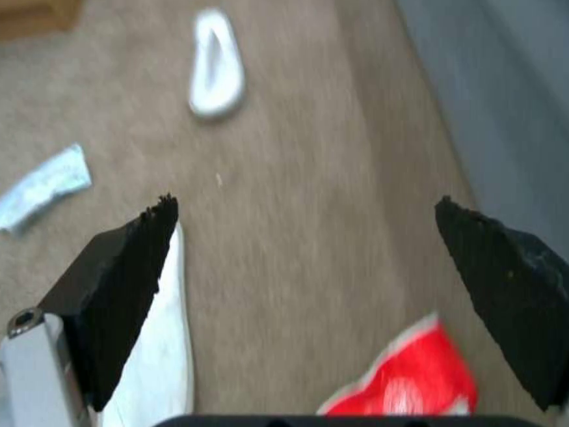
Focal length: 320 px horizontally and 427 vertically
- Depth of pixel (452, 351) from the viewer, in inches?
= 14.5
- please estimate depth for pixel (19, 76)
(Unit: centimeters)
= 73.6
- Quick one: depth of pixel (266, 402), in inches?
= 14.8
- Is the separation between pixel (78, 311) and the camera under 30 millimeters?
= no
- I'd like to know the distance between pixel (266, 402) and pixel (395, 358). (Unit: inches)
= 6.1
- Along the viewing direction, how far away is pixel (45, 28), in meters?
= 0.788
